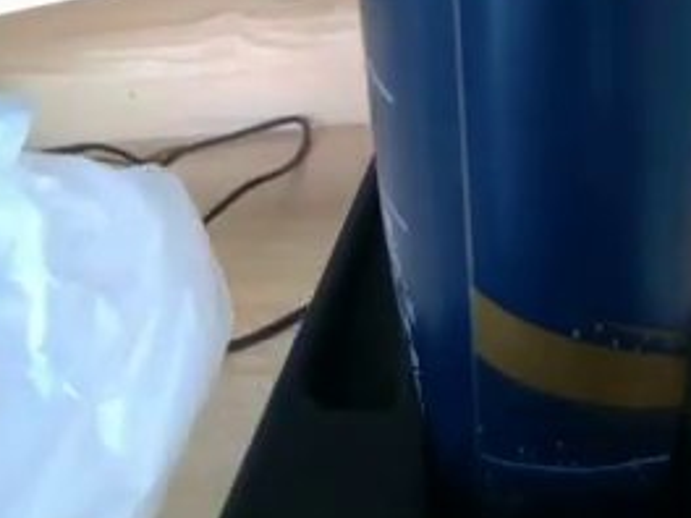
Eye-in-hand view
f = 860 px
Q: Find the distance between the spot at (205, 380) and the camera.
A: 316 mm
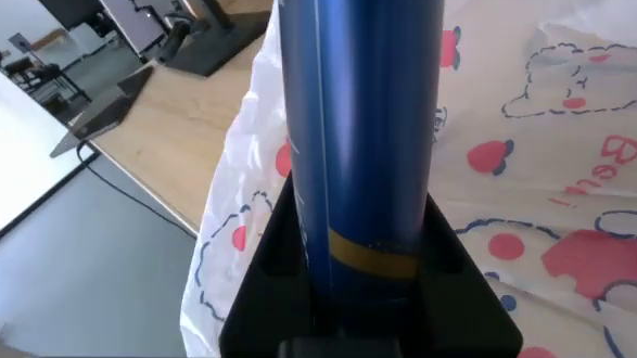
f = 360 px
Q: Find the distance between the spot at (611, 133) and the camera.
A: 200 mm
